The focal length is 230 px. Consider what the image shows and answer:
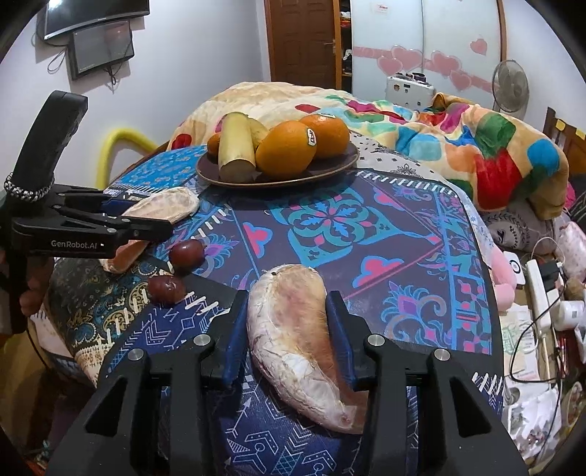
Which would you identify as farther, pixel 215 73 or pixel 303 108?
pixel 215 73

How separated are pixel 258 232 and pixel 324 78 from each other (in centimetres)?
261.0

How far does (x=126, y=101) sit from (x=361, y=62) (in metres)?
1.777

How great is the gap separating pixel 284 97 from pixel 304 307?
2.716 feet

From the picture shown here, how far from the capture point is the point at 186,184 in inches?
9.76

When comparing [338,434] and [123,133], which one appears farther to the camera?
[123,133]

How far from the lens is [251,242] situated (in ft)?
0.539

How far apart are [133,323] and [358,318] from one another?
0.129 m

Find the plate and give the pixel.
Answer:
(329, 167)

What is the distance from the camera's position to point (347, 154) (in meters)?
0.240

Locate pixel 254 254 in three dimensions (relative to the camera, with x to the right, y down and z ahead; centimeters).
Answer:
(-2.2, 0.8, 15.5)

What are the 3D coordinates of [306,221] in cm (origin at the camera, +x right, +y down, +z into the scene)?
(1.6, -1.7, 17.9)

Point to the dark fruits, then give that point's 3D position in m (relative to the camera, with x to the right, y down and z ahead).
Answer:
(186, 253), at (-0.066, 0.007, 0.141)

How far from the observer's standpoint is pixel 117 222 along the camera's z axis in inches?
4.92

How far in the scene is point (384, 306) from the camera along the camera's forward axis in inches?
4.69

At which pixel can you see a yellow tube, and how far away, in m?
(112, 138), 0.863 m

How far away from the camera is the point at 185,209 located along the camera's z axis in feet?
0.631

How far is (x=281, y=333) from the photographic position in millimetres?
90

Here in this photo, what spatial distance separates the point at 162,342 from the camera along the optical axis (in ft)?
0.342

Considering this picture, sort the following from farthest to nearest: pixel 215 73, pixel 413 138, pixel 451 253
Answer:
pixel 215 73 > pixel 413 138 > pixel 451 253

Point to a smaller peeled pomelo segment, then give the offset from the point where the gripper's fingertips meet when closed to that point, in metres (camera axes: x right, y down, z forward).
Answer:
(293, 330), offset (0.002, 0.000, -0.039)

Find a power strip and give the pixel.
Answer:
(538, 293)
